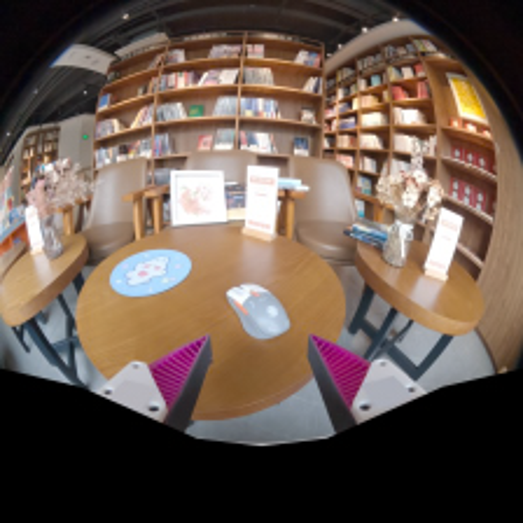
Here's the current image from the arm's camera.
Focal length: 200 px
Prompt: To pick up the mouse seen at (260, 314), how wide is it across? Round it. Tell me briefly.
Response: Maybe 6 cm.

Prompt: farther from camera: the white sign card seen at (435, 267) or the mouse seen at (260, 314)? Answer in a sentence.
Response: The white sign card is the farther one.

